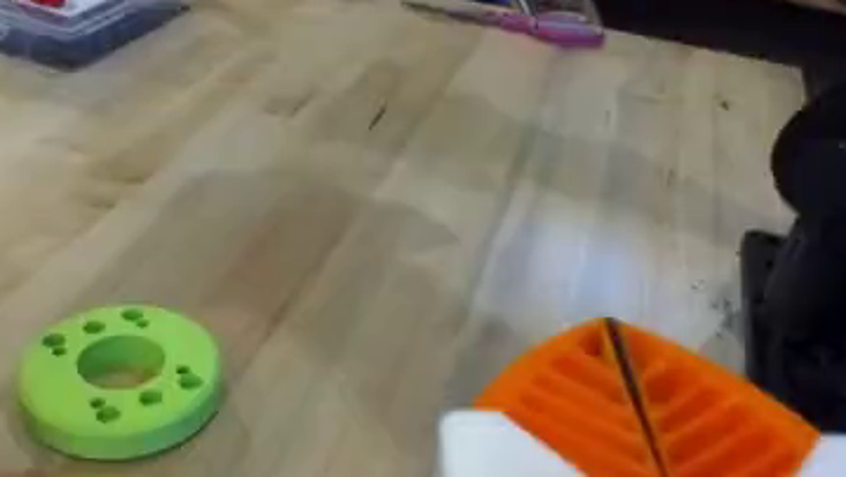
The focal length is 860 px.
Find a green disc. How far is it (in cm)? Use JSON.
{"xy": [121, 374], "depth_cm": 40.1}
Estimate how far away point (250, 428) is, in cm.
38.7
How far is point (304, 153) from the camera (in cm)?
60.4
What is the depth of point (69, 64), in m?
0.68
